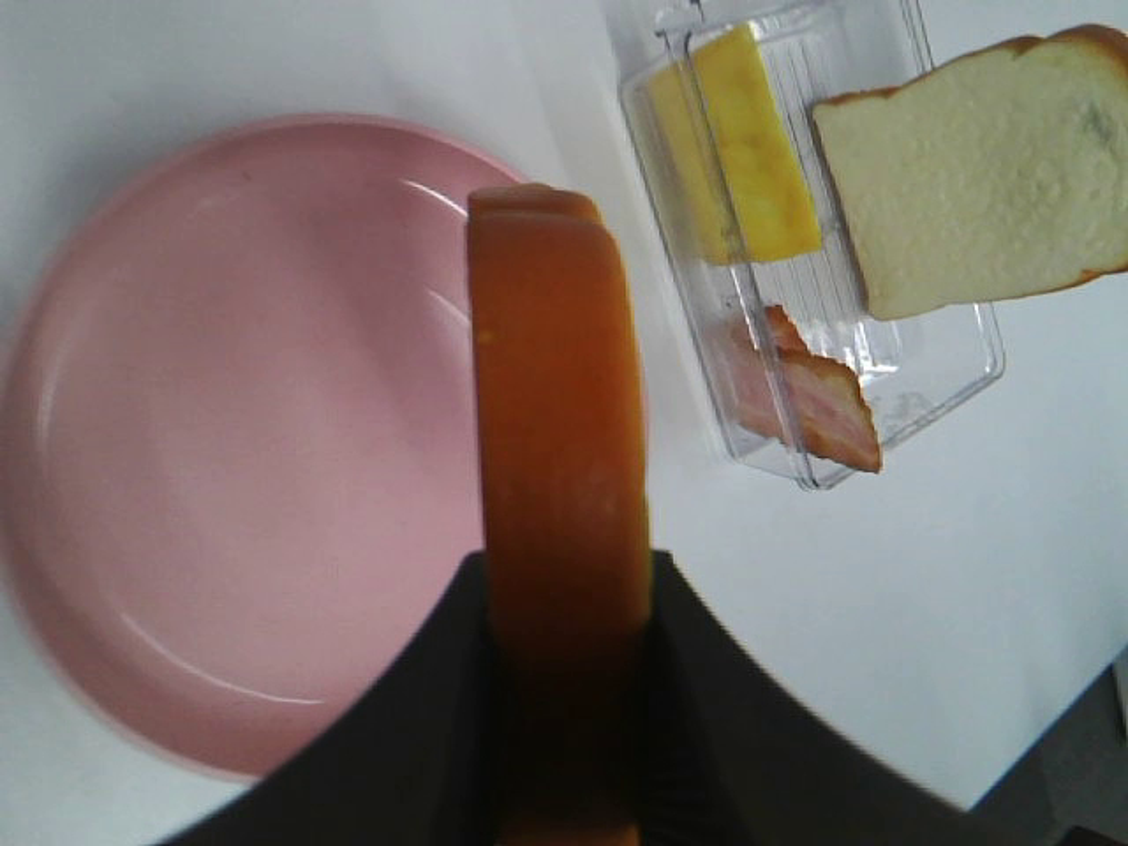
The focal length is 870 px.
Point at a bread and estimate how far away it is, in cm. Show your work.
Position in the image: (980, 171)
Endpoints: (964, 57), (1031, 292)
Span in the image = √((1031 − 964)² + (292 − 57)²) = 244 px
Actual span ≈ 9.9 cm
Depth = focal length × actual span / span in the image = 870 × 9.9 / 244 = 35.3 cm
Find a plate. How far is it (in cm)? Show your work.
Position in the image: (240, 466)
Endpoints: (213, 765), (273, 121)
Span in the image = √((273 − 213)² + (765 − 121)²) = 647 px
Actual span ≈ 19.1 cm
Depth = focal length × actual span / span in the image = 870 × 19.1 / 647 = 25.7 cm
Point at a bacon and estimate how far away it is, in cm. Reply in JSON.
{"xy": [836, 418], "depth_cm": 31.5}
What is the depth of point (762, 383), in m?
0.350
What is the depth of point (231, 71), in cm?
28.7
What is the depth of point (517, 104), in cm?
33.7
